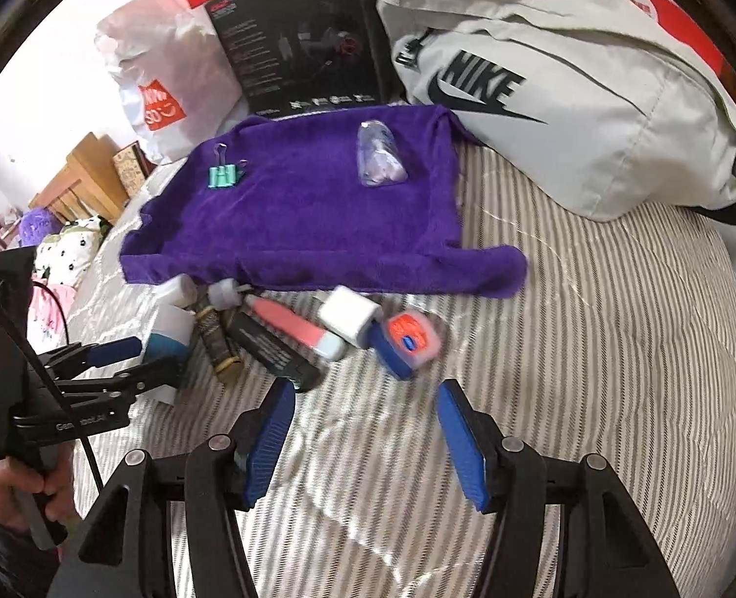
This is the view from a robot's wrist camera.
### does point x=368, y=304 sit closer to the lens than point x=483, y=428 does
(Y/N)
N

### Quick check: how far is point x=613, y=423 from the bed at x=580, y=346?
57 millimetres

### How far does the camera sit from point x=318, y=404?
173 millimetres

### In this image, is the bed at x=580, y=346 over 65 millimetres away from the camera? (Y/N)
Y

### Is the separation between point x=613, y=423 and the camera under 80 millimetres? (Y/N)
N

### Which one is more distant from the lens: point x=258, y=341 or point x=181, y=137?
Point x=181, y=137

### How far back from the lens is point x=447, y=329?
182 millimetres

